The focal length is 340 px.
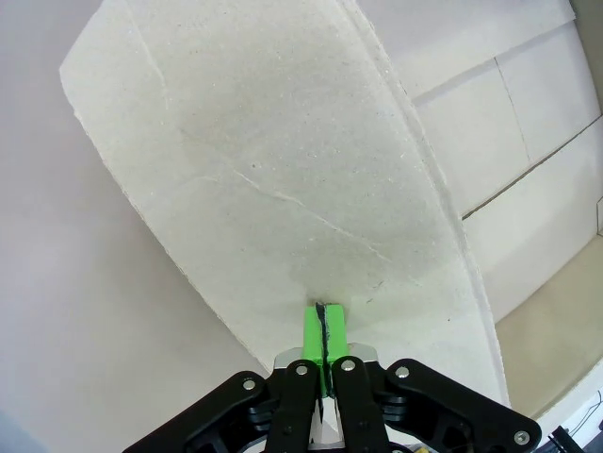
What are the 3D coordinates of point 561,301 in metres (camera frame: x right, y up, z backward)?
(0.244, -0.066, -0.247)

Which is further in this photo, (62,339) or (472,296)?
(62,339)

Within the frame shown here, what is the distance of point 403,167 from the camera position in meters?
0.12

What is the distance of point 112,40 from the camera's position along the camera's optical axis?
0.353ft

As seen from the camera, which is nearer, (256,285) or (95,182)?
(256,285)

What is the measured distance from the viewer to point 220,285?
0.15 meters

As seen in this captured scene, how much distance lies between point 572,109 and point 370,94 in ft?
0.83

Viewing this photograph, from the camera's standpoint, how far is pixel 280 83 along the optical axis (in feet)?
0.35

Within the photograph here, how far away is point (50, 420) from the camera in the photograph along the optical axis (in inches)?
9.85

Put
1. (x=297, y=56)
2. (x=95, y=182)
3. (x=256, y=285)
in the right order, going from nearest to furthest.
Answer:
(x=297, y=56) < (x=256, y=285) < (x=95, y=182)

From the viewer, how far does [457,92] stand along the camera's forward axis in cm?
20.2

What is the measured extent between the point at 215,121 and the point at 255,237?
48 mm

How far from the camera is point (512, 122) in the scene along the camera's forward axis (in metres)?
0.21

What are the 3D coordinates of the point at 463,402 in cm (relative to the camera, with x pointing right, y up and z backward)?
(4.6, -4.8, -8.0)

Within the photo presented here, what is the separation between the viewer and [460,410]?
7.8cm

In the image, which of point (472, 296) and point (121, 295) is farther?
point (121, 295)

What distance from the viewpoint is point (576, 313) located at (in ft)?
0.75

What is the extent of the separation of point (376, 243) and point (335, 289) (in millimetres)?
27

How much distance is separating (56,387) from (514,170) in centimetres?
44.1

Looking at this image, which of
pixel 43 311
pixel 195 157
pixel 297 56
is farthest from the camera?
pixel 43 311

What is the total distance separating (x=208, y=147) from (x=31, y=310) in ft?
0.73

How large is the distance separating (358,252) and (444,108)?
138mm

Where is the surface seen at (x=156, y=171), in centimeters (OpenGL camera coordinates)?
(-5.8, 2.4, -13.0)
